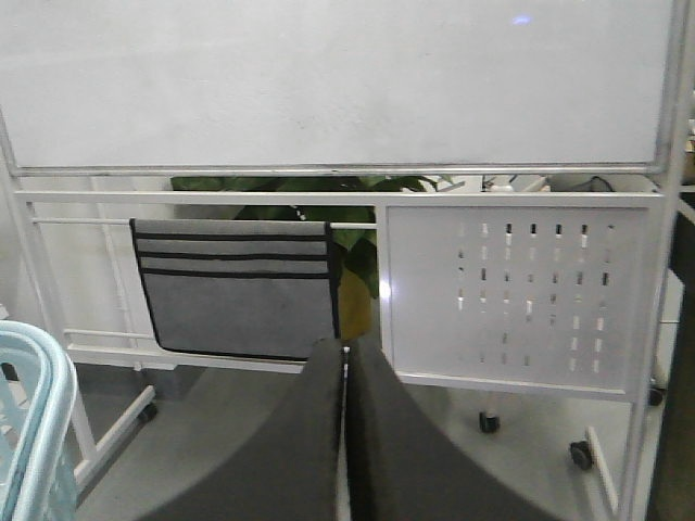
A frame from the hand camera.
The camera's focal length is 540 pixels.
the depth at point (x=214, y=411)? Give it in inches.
about 63 inches

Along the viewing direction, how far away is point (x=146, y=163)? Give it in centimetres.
about 100 centimetres

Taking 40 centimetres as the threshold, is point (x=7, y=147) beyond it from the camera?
yes

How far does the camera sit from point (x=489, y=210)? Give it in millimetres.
about 863 millimetres

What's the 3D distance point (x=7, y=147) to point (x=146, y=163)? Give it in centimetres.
about 30 centimetres

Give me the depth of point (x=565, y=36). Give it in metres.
about 0.79 metres

